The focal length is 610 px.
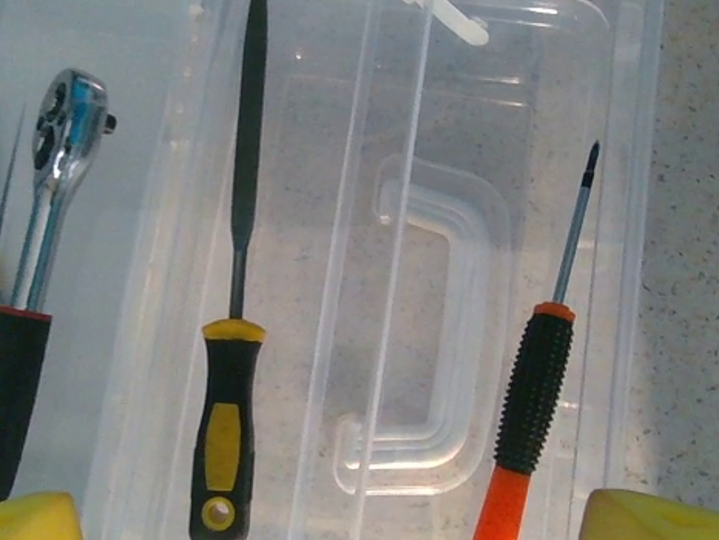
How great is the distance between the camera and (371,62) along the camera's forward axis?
1.004ft

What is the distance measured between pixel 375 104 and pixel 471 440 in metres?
0.167

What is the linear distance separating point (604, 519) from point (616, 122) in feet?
0.846

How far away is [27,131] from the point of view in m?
0.292

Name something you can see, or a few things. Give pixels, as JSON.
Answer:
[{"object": "clear case", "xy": [619, 107]}]

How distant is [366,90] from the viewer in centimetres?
30.3

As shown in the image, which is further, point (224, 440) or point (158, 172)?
point (158, 172)

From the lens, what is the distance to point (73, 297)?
10.96 inches

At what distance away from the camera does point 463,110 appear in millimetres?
303

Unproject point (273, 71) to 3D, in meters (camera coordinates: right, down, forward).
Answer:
(-0.043, -0.099, 0.304)

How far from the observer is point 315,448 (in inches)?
10.71

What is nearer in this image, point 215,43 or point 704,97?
point 215,43

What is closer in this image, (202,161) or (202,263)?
(202,161)

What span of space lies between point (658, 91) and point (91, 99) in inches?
10.31

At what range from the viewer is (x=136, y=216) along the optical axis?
0.942ft

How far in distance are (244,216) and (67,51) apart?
197 millimetres

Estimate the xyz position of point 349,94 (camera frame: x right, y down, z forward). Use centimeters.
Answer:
(-0.5, -8.6, 30.3)

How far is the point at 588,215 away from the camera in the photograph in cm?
29.5
